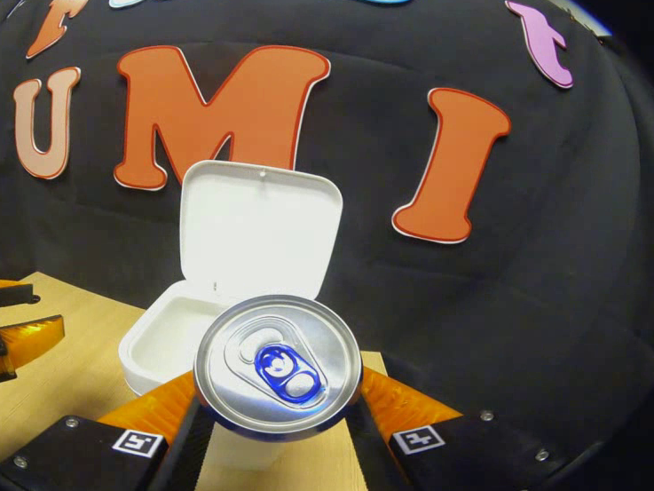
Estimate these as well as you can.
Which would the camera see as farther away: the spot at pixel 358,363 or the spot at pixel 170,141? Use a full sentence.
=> Between the spot at pixel 358,363 and the spot at pixel 170,141, the one lying at greater depth is the spot at pixel 170,141.
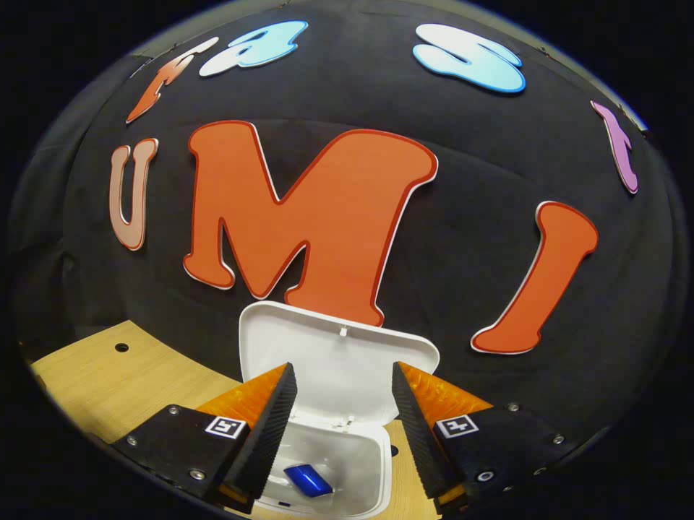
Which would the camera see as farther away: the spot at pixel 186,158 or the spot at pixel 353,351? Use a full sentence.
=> Between the spot at pixel 186,158 and the spot at pixel 353,351, the one lying at greater depth is the spot at pixel 186,158.
